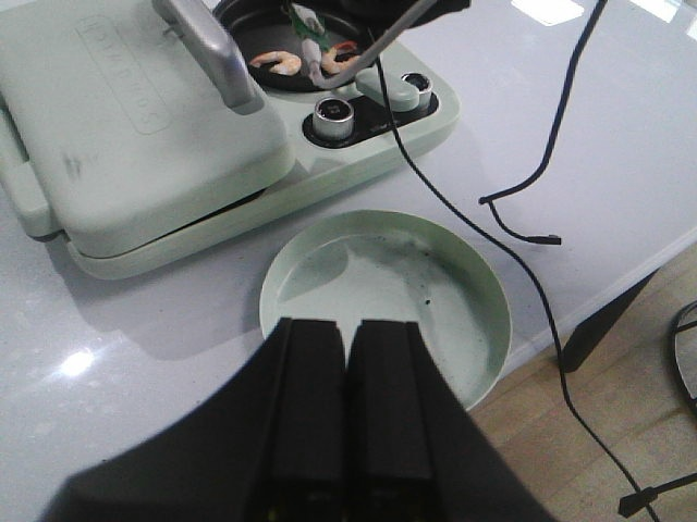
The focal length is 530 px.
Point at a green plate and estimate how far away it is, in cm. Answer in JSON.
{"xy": [362, 265], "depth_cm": 43.3}
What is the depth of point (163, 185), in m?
0.35
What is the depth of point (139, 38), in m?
0.42
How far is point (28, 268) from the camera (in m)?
0.41
